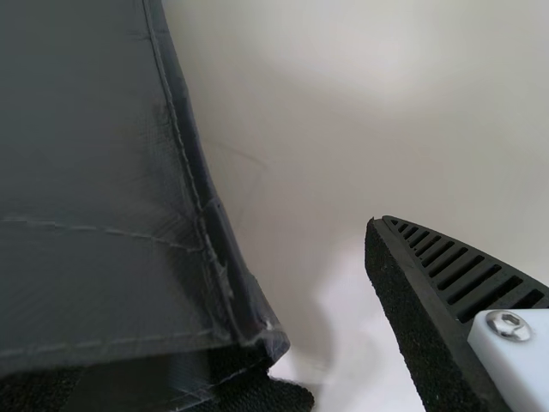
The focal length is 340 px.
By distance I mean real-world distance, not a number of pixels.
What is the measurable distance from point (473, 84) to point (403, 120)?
3.2 centimetres

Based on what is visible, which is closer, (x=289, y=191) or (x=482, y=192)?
(x=482, y=192)

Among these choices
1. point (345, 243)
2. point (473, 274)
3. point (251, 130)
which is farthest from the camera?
point (251, 130)

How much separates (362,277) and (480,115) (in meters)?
0.086

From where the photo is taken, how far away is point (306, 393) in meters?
0.151

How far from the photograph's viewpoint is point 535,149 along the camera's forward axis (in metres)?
0.131

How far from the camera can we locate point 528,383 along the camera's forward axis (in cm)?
5.1

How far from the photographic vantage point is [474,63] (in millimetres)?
145

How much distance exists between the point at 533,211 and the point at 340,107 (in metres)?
0.093

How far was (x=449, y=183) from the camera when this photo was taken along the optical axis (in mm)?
142

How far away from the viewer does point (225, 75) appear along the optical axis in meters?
0.200

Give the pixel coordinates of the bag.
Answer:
(87, 171)

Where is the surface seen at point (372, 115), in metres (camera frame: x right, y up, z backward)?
(0.047, 0.043, -0.160)

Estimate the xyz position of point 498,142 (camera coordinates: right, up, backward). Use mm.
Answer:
(92, 26, -137)

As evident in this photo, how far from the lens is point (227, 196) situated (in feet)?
0.616

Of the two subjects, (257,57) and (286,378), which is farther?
(257,57)

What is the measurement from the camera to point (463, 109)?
14.4cm

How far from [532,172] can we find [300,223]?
0.098m
